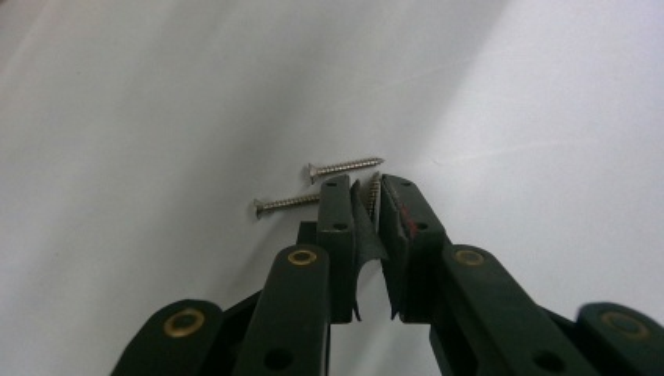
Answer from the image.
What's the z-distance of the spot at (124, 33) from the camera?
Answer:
11.4 centimetres
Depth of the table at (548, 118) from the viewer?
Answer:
11.3 centimetres
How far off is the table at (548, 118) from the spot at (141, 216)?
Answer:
13.9 centimetres
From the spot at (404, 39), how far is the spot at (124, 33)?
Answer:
9.5 centimetres
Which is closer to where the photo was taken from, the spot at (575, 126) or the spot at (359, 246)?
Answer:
The spot at (359, 246)
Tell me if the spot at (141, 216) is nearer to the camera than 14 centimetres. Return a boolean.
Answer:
True
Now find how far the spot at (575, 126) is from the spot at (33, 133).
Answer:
18.1 centimetres
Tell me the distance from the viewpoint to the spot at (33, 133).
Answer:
11.3 centimetres
